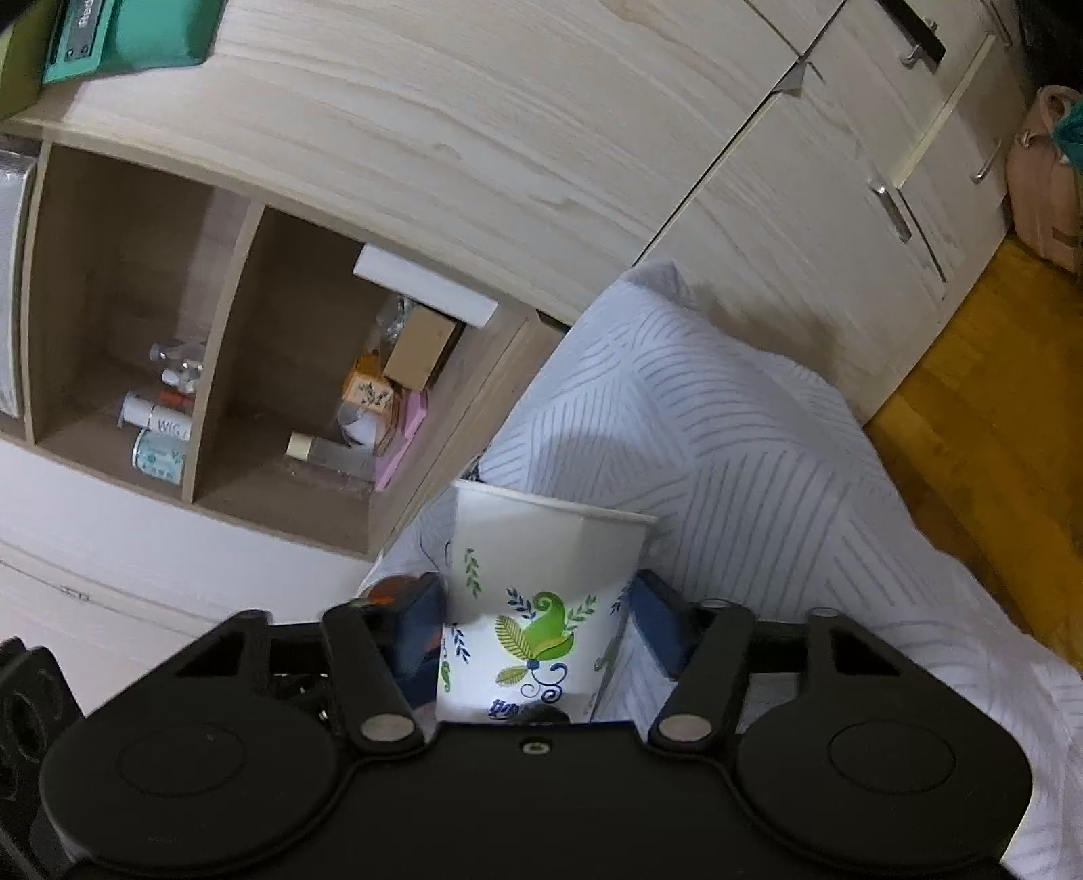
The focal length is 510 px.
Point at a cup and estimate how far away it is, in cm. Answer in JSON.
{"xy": [542, 596], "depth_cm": 11.8}
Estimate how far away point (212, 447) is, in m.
0.710
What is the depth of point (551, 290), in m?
0.464
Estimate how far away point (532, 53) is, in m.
0.304
